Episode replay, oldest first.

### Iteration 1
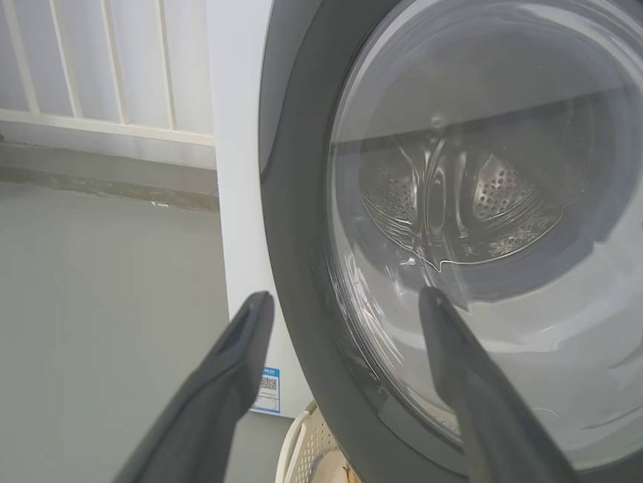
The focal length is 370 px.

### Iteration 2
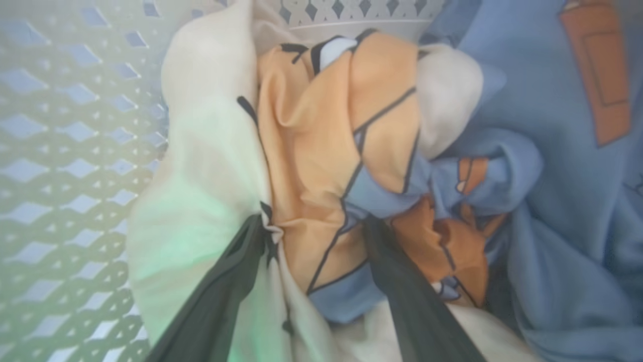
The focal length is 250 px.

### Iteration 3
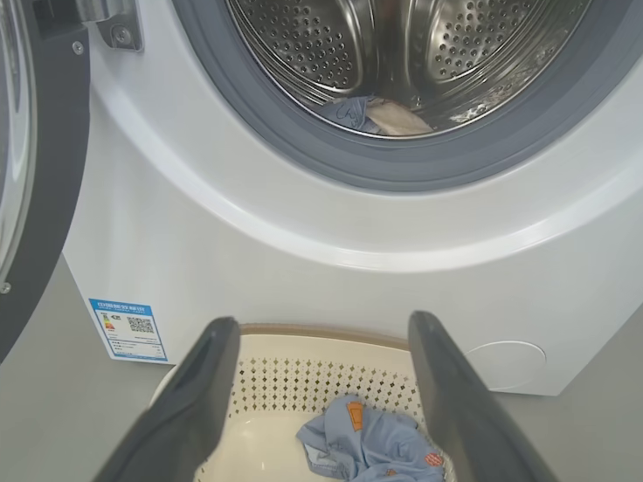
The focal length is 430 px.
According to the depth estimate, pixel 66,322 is 578mm from the camera.
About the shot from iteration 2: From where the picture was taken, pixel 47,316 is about 77mm away.
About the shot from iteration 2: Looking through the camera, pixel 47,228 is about 78mm away.
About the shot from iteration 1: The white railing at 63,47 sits 1123mm from the camera.
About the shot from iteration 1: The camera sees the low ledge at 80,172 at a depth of 1301mm.
